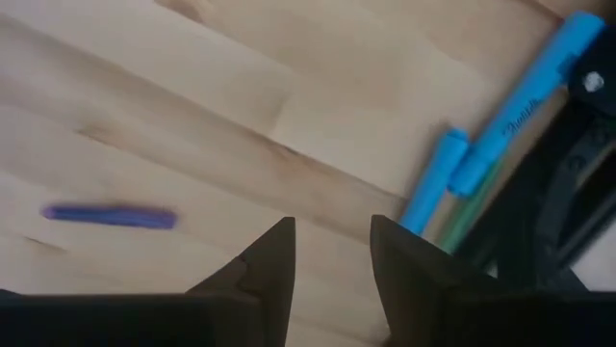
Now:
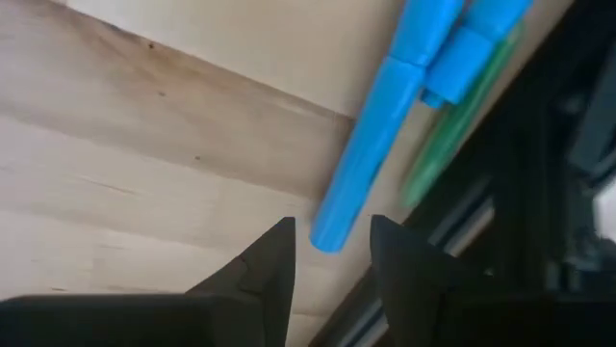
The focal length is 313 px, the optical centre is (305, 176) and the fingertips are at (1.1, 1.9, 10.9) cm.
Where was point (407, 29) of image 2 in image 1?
[439, 155]
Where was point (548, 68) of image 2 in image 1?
[524, 179]
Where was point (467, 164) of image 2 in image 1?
[479, 233]
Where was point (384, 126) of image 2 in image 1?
[426, 205]
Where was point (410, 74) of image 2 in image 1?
[441, 177]
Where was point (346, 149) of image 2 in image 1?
[403, 217]
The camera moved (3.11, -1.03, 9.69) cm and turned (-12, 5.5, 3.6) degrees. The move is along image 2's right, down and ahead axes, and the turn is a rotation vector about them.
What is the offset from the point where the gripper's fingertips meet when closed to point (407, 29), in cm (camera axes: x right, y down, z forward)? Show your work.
Match in image 1: (439, 155)
Lens distortion: small
With the camera's turn undone = (439, 155) rotated by (12, -5.5, -3.6) degrees = (405, 82)
Shift in y = 82 - 29 = 53 px
Pixels from centre = 82 - 176 = -94 px
Depth = (focal length * move down - pixels from centre * move ahead) / shift = (313 * (-1.03) - (-94) * 9.69) / 53 = (-322.39 - (-910.86)) / 53 = 588.47 / 53 = 11.1 cm
Right of the camera = (x - centre x) * depth / focal length = (407 - 305) * 11.1 / 313 = 3.6 cm
Down from the camera = (y - centre y) * depth / focal length = (29 - 176) * 11.1 / 313 = -5.2 cm
Offset = (right, down, depth) - fingertips = (3.6, -5.2, 11.1) - (1.1, 1.9, 10.9) = (2.5, -7.1, 0.2) cm
Between the fingers? no
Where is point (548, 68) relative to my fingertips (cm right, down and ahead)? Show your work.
Match in image 1: (524, 179)
Lens distortion: small
With the camera's turn undone = (524, 179) rotated by (12, -5.5, -3.6) degrees = (484, 102)
Shift in x = 484 - 548 = -64 px
Pixels from centre = 484 - 305 = 179 px
Depth = (focal length * move right - pixels from centre * move ahead) / shift = (313 * 3.11 - 179 * 9.69) / (-64) = (973.43 - 1734.51) / (-64) = -761.08 / (-64) = 11.9 cm
Right of the camera = (x - centre x) * depth / focal length = (548 - 305) * 11.9 / 313 = 9.2 cm
Down from the camera = (y - centre y) * depth / focal length = (68 - 176) * 11.9 / 313 = -4.1 cm
Offset = (right, down, depth) - fingertips = (9.2, -4.1, 11.9) - (1.1, 1.9, 10.9) = (8.1, -6.0, 1.0) cm
Between the fingers? no
